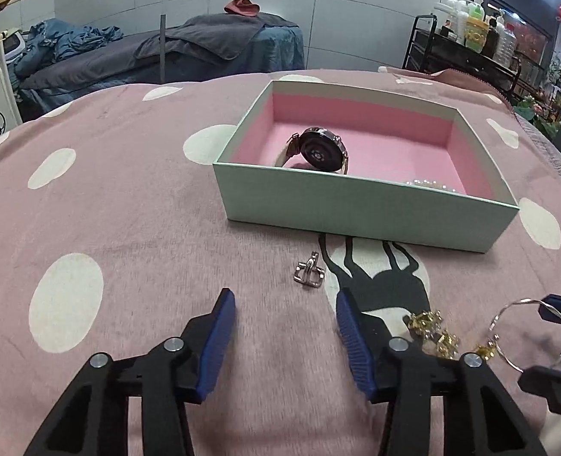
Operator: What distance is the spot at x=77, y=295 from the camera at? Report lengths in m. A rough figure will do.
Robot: I'd say 0.12 m.
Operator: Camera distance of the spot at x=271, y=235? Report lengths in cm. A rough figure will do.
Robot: It's roughly 17 cm from the lens.
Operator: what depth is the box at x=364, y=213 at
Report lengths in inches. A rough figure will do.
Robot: Maybe 6 in.
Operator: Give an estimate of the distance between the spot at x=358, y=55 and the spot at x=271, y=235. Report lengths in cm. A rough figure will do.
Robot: Around 132 cm, point to point.
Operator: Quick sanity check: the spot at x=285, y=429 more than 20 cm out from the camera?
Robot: No.
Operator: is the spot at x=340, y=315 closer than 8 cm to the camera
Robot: No.
